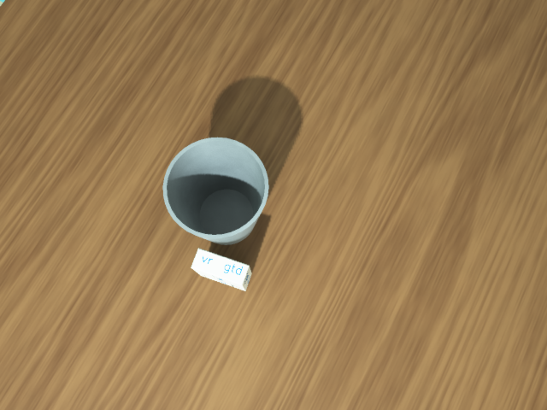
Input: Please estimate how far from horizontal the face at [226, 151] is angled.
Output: 83 degrees
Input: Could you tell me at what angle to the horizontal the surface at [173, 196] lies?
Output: 83 degrees
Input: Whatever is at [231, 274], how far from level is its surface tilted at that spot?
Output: 1 degree
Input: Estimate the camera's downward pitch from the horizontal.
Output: 75 degrees
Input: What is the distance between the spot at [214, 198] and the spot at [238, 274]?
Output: 10 cm
